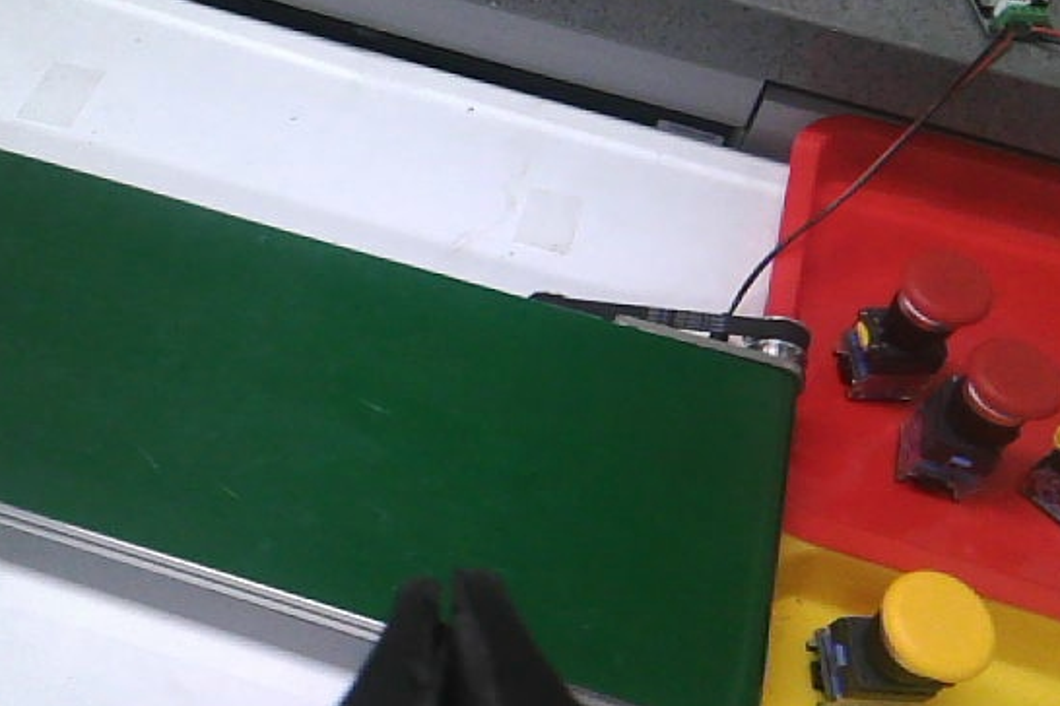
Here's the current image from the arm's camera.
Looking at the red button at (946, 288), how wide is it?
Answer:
34 mm, roughly.
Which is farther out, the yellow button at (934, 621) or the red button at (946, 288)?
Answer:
the red button
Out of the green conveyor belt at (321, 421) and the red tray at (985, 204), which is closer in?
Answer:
Looks like the green conveyor belt.
